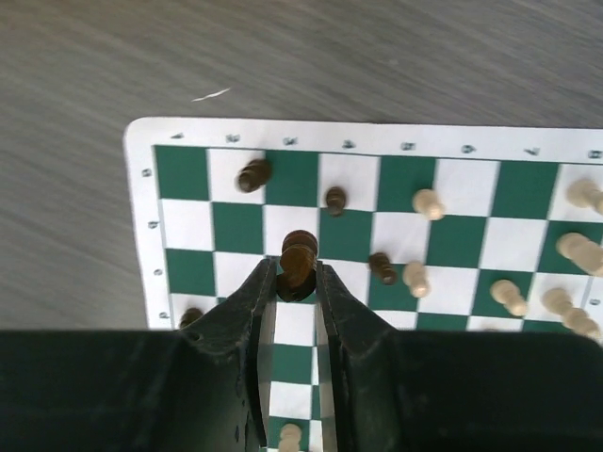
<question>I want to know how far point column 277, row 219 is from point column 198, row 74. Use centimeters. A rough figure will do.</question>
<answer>That's roughly 10 centimeters.</answer>
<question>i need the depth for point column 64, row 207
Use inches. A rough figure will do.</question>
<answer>10 inches.</answer>
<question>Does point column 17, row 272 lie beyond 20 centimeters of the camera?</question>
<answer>Yes</answer>
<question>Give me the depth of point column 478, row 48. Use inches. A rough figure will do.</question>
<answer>Close to 8 inches.</answer>
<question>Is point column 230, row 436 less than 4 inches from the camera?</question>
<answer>Yes</answer>
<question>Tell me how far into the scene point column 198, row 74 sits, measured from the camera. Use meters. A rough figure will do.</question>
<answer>The depth is 0.23 meters.</answer>
